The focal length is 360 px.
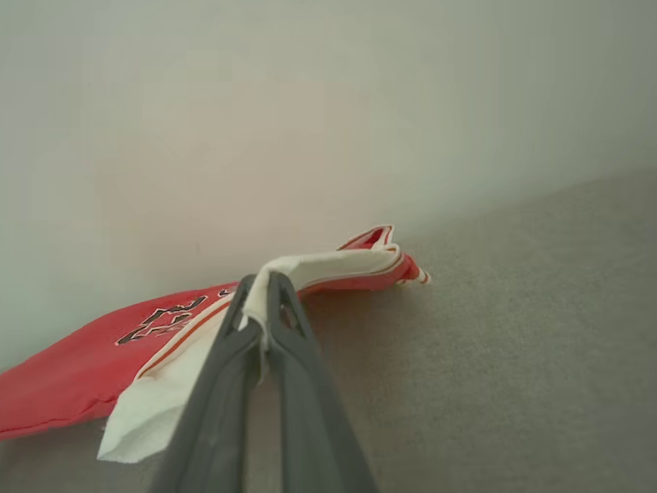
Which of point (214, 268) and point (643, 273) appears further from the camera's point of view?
point (214, 268)

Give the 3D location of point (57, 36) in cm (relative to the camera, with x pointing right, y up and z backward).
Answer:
(-29.0, 22.8, -35.2)

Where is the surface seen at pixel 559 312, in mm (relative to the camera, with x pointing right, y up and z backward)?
(148, -43, -242)

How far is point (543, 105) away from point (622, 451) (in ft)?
1.25

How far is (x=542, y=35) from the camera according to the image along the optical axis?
400 millimetres

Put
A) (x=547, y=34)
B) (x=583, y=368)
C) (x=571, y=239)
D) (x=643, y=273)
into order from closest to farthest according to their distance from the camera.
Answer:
(x=583, y=368)
(x=643, y=273)
(x=571, y=239)
(x=547, y=34)

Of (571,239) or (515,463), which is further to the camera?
(571,239)

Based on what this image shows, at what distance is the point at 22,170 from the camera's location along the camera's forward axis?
1.370 feet

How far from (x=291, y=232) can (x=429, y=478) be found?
361 mm

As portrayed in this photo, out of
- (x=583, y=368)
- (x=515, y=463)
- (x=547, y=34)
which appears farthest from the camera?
(x=547, y=34)

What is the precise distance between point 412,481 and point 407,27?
0.40m

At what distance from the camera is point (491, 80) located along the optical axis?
419 mm

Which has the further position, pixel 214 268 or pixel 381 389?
pixel 214 268

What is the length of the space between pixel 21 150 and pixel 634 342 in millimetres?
622

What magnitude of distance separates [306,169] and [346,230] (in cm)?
10.2

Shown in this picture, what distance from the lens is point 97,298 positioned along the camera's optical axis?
0.53 metres

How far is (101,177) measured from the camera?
1.416ft

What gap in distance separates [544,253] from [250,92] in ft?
1.08

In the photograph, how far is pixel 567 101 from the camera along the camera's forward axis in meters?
0.43

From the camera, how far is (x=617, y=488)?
155mm

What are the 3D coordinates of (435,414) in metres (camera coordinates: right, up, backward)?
(0.061, -0.096, -0.202)

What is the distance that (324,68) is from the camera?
397 millimetres

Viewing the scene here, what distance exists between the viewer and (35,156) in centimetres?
41.0
